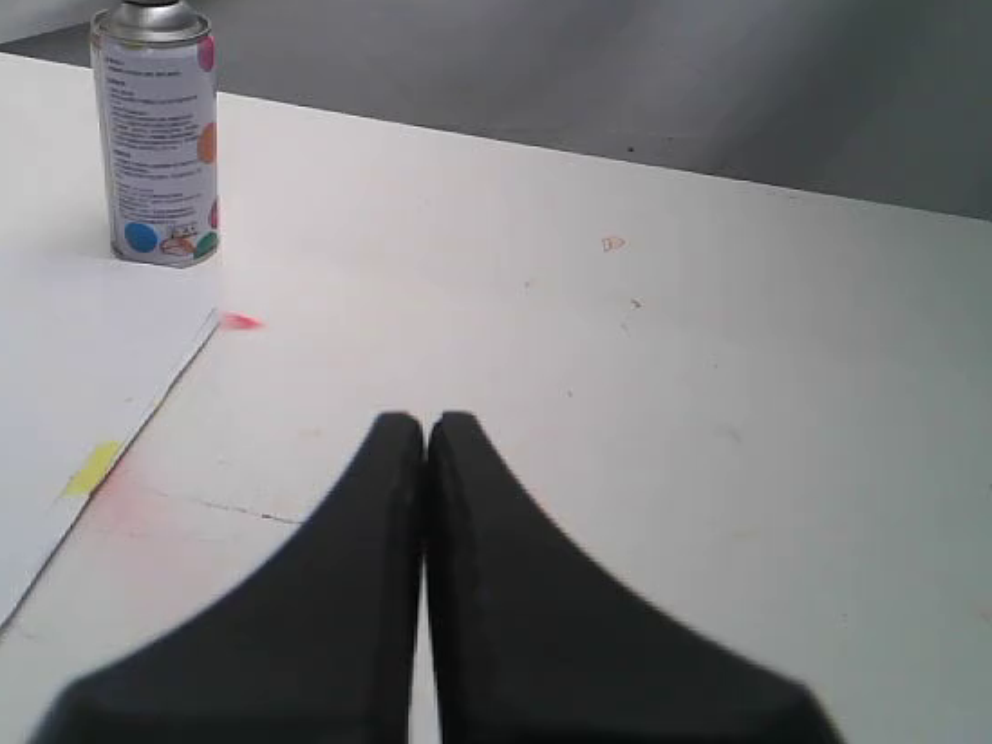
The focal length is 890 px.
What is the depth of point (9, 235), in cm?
51.2
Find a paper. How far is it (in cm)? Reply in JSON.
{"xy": [2, 374], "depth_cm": 41.1}
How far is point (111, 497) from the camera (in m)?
0.359
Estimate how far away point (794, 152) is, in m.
1.002
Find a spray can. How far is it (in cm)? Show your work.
Position in the image: (154, 56)
Opposite edges: (101, 111), (216, 110)
Apparent size = √((216 - 101)² + (111 - 110)²) = 115 px
True size ≈ 5.7 cm
Depth = focal length × true size / apparent size = 890 × 5.7 / 115 = 44.1 cm
